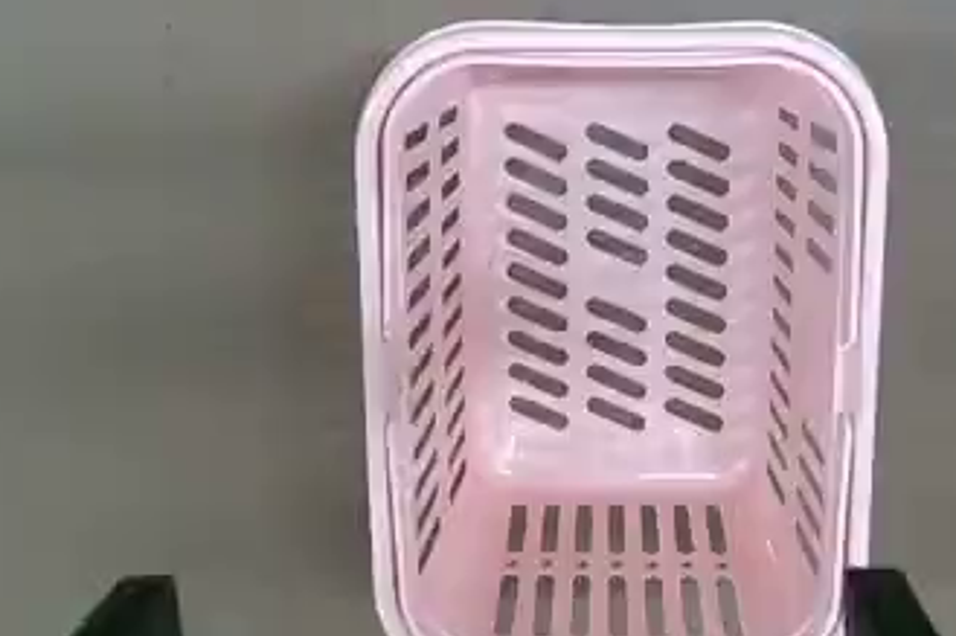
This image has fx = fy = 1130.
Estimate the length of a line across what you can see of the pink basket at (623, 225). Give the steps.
True span ≈ 19.5 cm
Edges: (367, 361), (873, 361)
Span in the image = 873 - 367 = 506 px
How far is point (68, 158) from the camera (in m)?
0.580
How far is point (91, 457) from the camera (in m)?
0.610
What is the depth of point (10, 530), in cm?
61.9
